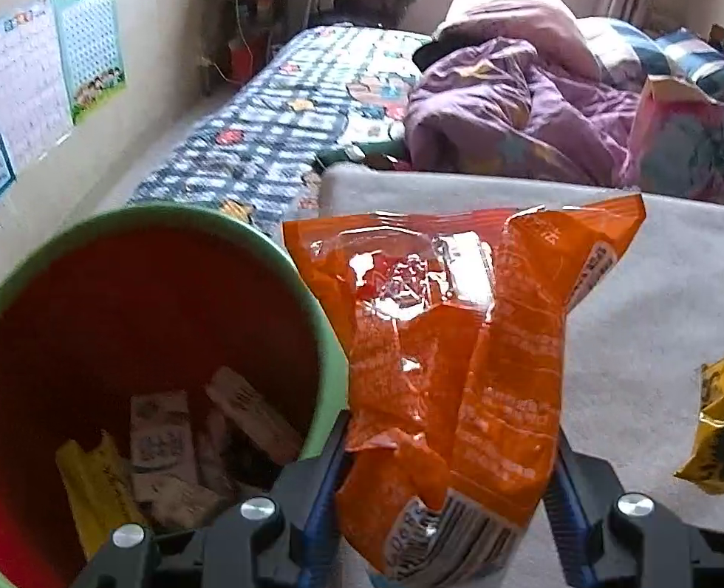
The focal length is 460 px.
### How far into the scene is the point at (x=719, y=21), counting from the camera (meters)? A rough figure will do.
around 1.56 meters

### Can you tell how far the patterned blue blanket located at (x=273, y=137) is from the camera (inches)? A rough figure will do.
around 44 inches

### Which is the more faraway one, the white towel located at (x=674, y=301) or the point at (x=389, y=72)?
the point at (x=389, y=72)

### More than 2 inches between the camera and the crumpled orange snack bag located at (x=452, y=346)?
yes

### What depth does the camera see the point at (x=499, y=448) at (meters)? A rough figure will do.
around 0.08 meters

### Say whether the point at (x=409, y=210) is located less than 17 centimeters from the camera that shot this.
no

